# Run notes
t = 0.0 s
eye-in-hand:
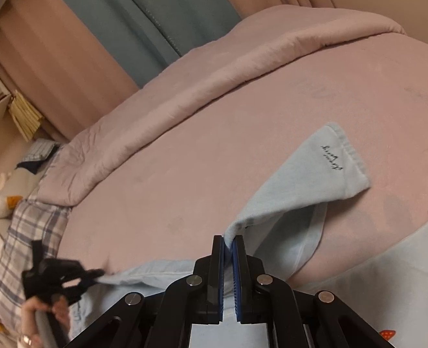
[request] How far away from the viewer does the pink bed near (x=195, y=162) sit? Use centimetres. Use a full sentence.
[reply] In this image, the depth of the pink bed near (x=195, y=162) is roughly 38.9 cm.
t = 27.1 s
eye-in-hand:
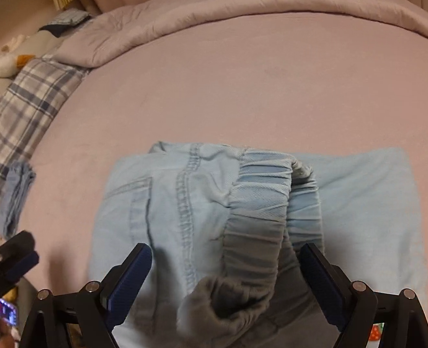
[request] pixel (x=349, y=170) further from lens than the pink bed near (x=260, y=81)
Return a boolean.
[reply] False
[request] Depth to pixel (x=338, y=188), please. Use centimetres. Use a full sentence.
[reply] In camera coordinates, pixel (x=338, y=188) has a depth of 12.3 cm.
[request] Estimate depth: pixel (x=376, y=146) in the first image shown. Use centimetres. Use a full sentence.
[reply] Pixel (x=376, y=146) in the first image shown appears at a camera distance of 18.5 cm.
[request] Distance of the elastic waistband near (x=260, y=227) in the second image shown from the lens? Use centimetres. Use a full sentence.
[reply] The range from the camera to the elastic waistband near (x=260, y=227) in the second image shown is 9.6 cm.
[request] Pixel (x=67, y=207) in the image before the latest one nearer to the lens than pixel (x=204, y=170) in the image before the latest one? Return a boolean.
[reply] False
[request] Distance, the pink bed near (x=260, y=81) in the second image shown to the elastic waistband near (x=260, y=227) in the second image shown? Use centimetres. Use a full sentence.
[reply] The estimated distance from the elastic waistband near (x=260, y=227) in the second image shown to the pink bed near (x=260, y=81) in the second image shown is 20.9 cm.
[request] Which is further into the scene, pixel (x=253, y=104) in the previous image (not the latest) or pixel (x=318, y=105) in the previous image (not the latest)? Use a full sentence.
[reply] Looking at pixel (x=253, y=104) in the previous image (not the latest) and pixel (x=318, y=105) in the previous image (not the latest), the one further back is pixel (x=253, y=104) in the previous image (not the latest).
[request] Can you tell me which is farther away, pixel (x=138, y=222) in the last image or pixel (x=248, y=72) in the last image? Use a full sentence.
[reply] Out of pixel (x=138, y=222) in the last image and pixel (x=248, y=72) in the last image, the one further from the camera is pixel (x=248, y=72) in the last image.
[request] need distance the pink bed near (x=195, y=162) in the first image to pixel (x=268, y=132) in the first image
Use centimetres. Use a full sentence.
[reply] The real-world distance between the pink bed near (x=195, y=162) in the first image and pixel (x=268, y=132) in the first image is approximately 15.1 cm.
